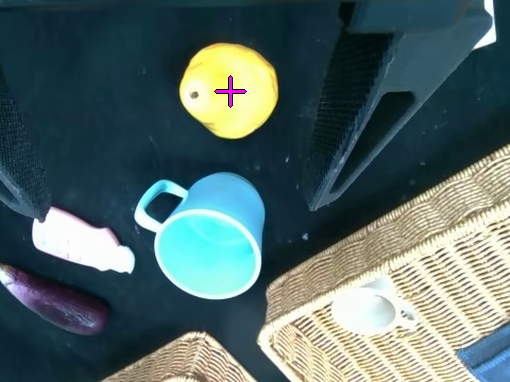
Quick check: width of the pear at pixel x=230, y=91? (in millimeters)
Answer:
approx. 70 mm
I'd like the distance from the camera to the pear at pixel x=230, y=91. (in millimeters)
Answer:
approx. 229 mm
